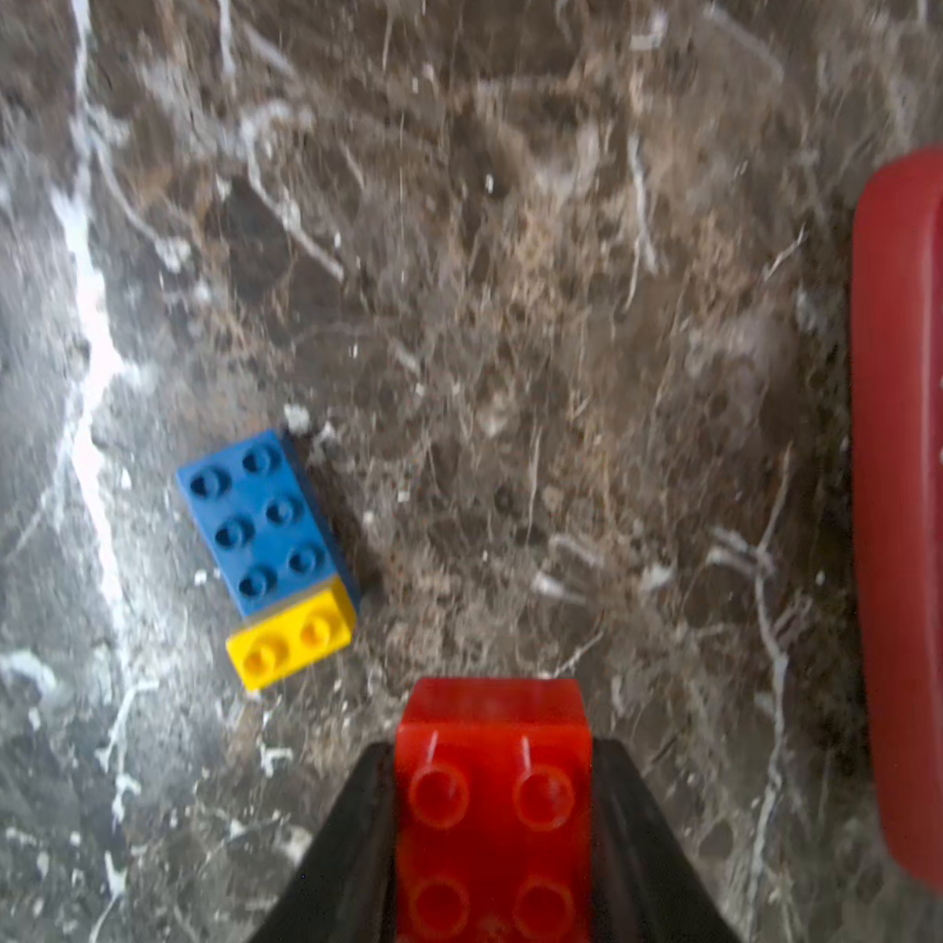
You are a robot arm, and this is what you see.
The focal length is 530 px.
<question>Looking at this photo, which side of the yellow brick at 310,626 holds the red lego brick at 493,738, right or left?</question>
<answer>right</answer>
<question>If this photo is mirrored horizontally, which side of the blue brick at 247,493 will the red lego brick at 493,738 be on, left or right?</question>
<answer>left</answer>
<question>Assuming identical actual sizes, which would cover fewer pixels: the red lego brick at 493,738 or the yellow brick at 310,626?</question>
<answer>the yellow brick</answer>
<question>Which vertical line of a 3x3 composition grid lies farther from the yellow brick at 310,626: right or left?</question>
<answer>right</answer>
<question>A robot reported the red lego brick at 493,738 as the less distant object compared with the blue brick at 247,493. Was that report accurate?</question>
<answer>yes</answer>
